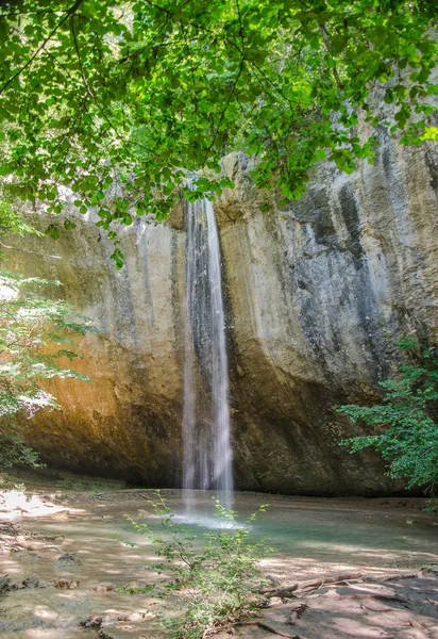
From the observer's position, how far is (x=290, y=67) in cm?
368

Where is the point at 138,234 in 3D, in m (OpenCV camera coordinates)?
(-2.17, -2.29, 12.77)

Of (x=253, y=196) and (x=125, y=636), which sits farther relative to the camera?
(x=253, y=196)

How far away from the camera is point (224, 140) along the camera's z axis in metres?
3.45

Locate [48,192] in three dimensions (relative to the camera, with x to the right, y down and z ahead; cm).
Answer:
(-138, -103, 382)

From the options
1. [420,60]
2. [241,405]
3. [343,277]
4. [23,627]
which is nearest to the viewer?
[420,60]

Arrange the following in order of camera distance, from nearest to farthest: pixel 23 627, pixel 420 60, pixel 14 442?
pixel 420 60 < pixel 23 627 < pixel 14 442

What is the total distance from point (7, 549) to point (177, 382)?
23.8 ft

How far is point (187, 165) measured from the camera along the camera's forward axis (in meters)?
4.17

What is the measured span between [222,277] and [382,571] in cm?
835

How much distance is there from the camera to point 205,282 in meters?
12.4

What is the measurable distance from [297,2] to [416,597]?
402 cm

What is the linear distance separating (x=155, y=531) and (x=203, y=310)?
619 centimetres

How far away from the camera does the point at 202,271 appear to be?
492 inches

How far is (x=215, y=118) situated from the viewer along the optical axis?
3639 mm

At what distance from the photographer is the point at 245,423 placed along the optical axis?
12281 millimetres

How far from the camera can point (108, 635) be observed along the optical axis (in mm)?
3143

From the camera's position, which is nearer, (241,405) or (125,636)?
(125,636)

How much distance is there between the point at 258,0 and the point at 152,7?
76 cm

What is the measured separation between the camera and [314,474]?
11602 mm

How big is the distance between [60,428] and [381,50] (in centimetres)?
1434

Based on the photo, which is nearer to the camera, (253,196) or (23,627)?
(23,627)

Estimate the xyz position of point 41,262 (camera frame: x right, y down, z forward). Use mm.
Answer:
(-5247, -1686, 13984)
